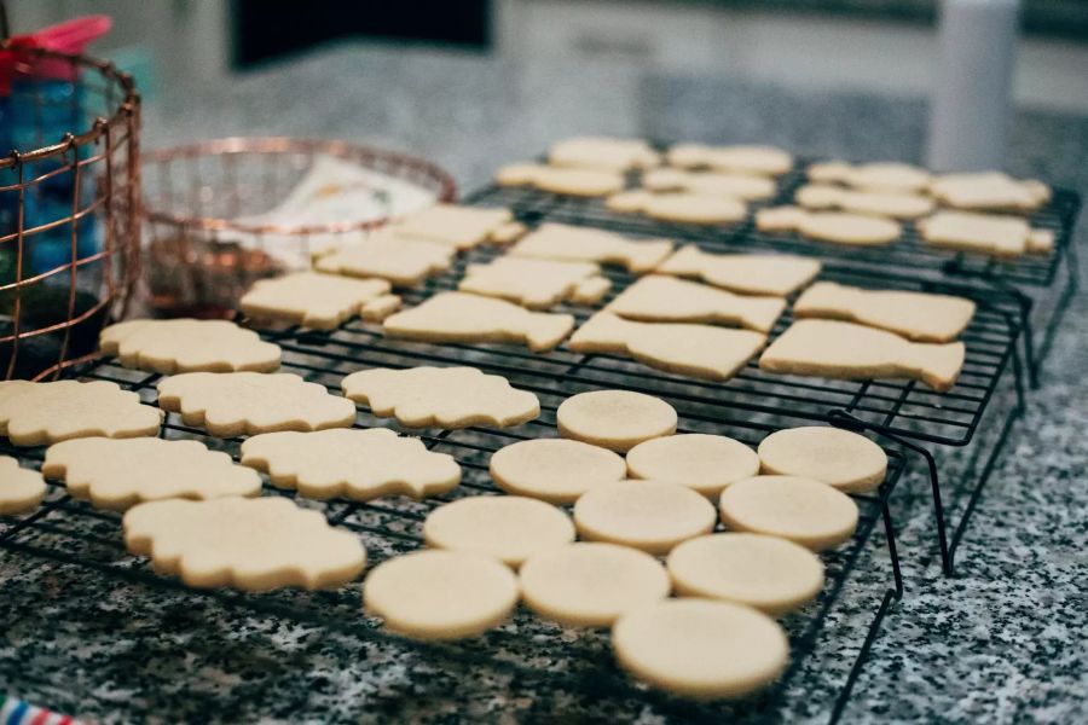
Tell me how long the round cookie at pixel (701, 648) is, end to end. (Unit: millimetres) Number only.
66
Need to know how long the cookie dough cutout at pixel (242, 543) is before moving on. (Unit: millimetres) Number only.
96
